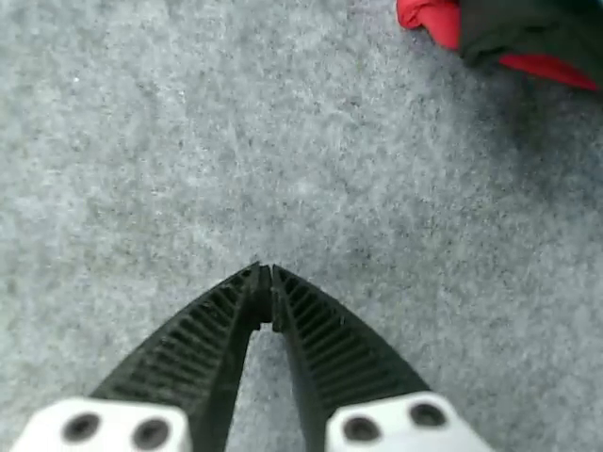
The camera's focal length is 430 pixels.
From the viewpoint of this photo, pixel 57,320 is 13 cm away.
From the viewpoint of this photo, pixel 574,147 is 15 cm away.
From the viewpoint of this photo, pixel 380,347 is 10 cm away.
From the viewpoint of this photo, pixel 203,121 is 14 cm away.
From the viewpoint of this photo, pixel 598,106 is 15 cm away.
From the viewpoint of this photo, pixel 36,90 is 14 cm away.
